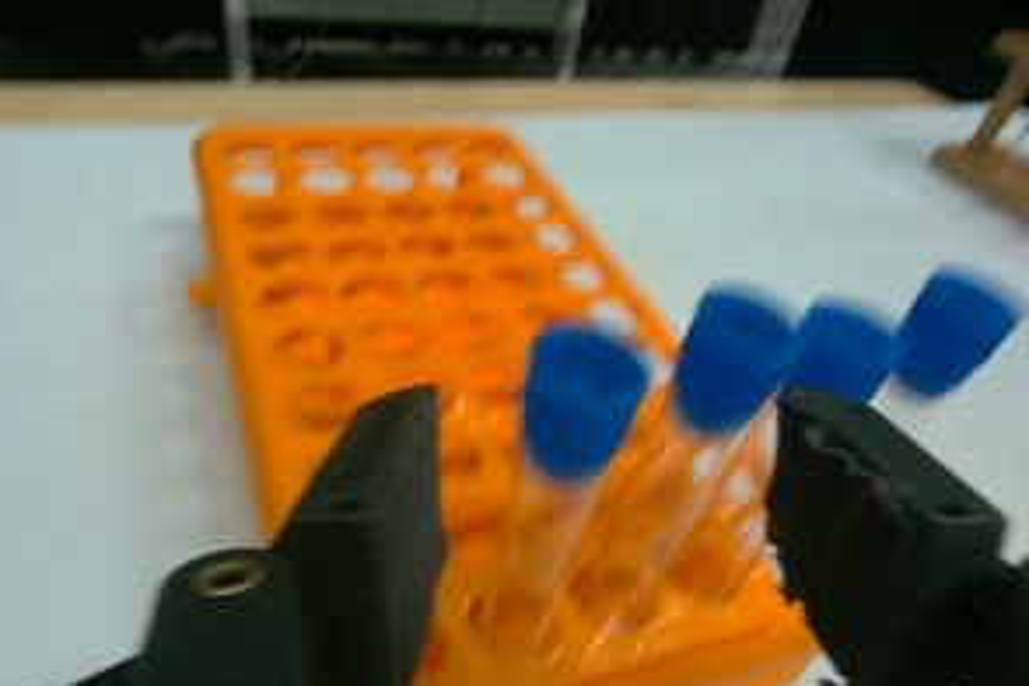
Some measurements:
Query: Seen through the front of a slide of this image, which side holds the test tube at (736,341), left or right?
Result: right
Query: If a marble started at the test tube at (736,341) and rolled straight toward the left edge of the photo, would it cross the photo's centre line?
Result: yes
